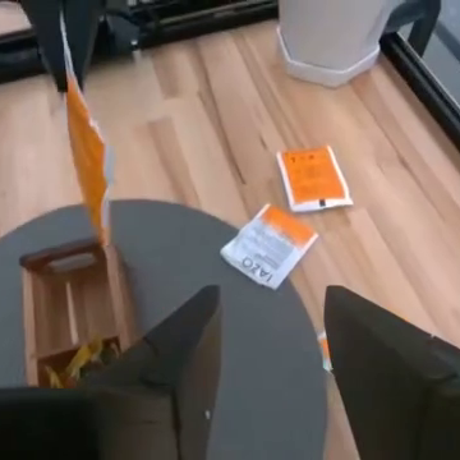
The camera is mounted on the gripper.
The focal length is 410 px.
Query: Does a 4.4 inches opening suffice to grasp the white-and-orange tea sachet at (316,189) across its width?
Result: Yes
Query: Let me know the depth of the white-and-orange tea sachet at (316,189). (Unit: inches)
Result: 17.0
